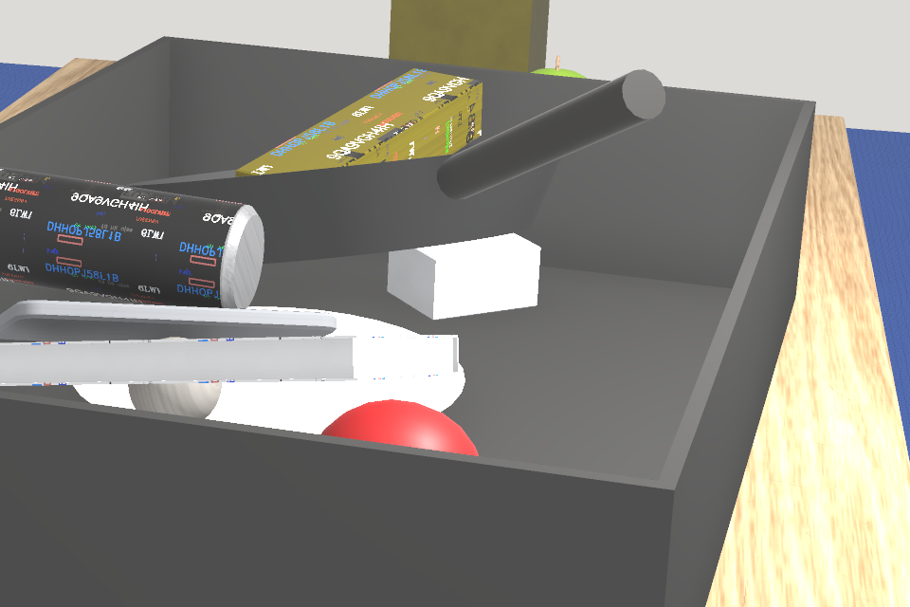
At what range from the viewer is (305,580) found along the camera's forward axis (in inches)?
30.48

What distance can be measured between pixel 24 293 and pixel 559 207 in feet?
1.094

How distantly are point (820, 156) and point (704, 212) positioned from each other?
1.197 ft

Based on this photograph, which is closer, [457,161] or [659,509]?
[659,509]

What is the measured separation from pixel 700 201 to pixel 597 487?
59.8 cm

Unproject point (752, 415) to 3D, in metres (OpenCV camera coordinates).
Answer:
(0.143, 0.054, 1.068)

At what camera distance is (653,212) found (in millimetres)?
1324

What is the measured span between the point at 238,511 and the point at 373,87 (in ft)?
1.984

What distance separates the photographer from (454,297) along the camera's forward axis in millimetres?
1245

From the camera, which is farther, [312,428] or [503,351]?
[503,351]

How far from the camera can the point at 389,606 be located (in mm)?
770

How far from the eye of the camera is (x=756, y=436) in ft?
3.638

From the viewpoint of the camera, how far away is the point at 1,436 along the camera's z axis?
2.575 feet

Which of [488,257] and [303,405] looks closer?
[303,405]

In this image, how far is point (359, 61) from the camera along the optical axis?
1.338 metres

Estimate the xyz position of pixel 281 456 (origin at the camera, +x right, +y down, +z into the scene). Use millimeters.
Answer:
(-60, 53, 762)

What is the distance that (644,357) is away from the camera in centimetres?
120.4
